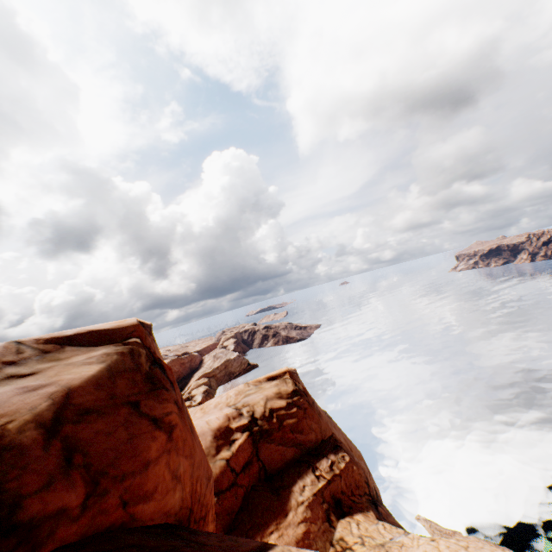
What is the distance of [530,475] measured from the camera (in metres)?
30.3

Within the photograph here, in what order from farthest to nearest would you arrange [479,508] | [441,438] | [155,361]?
[441,438] > [479,508] > [155,361]

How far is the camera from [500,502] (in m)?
28.4

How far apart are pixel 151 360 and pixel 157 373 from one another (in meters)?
0.57

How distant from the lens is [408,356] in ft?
235

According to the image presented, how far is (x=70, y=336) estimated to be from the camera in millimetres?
8164

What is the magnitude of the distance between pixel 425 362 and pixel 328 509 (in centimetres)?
5900

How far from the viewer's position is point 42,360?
7.05 meters

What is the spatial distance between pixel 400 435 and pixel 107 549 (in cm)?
4854

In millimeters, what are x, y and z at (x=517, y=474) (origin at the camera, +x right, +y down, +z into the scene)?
(26981, 22251, 30891)

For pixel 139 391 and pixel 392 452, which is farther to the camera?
pixel 392 452

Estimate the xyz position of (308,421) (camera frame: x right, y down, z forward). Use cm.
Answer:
(254, 1140, 2166)

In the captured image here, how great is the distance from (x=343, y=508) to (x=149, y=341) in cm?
1599

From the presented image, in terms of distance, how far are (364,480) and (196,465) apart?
657 inches

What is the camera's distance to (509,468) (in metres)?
31.9

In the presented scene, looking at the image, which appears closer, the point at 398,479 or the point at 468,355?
the point at 398,479

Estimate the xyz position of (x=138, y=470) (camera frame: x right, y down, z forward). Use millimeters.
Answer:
(-2893, 4090, 5805)

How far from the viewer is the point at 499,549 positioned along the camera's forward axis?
11.7m

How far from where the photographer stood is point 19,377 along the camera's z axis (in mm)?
6340

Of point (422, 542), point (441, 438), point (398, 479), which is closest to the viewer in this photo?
point (422, 542)

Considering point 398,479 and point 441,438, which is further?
point 441,438

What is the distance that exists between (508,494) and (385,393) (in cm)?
2745

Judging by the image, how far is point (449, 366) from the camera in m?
60.2
